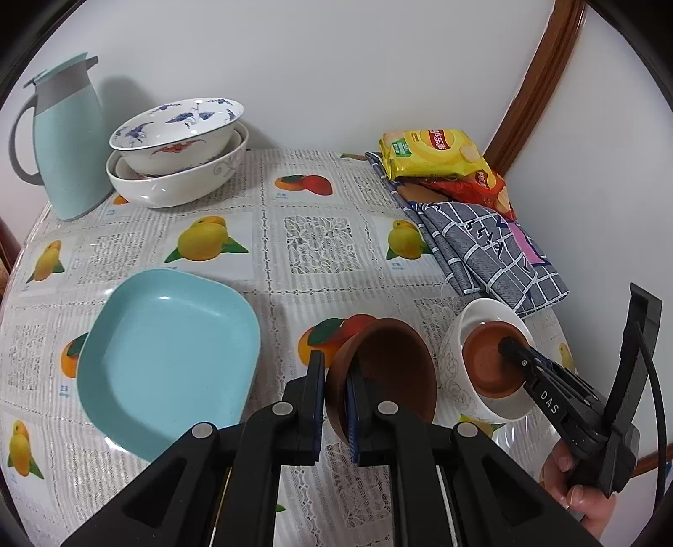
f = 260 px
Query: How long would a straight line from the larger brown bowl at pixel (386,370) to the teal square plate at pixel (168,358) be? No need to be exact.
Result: Looks like 16 cm.
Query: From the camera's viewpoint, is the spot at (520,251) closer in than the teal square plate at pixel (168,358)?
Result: no
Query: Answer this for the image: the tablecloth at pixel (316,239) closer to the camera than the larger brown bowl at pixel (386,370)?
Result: no
